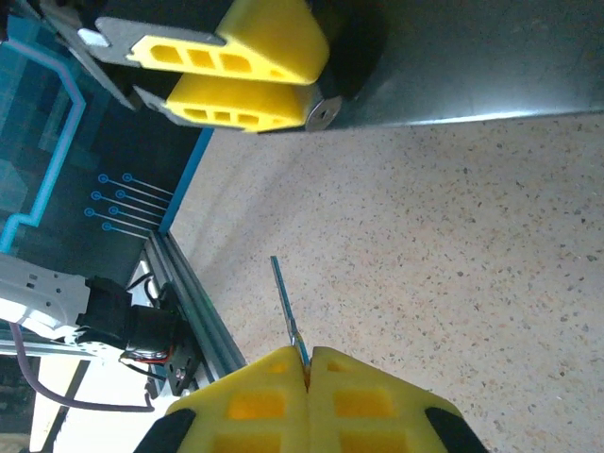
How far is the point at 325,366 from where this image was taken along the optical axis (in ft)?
0.26

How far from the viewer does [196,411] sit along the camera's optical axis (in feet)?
0.21

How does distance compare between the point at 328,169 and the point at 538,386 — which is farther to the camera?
the point at 328,169

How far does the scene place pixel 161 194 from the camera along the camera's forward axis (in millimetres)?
782

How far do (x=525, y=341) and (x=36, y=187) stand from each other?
777 millimetres

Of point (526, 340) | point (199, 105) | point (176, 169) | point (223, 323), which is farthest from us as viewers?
point (176, 169)

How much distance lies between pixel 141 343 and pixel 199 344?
7.8 centimetres

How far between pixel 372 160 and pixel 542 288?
179mm

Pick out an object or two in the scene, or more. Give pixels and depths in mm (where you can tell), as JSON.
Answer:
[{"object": "bare speckled tabletop", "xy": [453, 245], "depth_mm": 251}, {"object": "thin grey metal key", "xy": [287, 310]}]

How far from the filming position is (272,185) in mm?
461

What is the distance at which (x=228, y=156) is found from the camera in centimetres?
59.5

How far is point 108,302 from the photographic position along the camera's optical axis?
46.6 cm

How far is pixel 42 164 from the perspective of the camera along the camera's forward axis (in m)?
0.66

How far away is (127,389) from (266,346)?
401mm

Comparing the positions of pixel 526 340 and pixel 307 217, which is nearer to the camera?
pixel 526 340

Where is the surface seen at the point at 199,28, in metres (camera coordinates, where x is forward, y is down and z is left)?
(0.108, -0.060, 0.031)

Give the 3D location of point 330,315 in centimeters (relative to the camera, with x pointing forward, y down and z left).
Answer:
(31.9, 7.4, -2.4)

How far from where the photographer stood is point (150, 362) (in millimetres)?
505
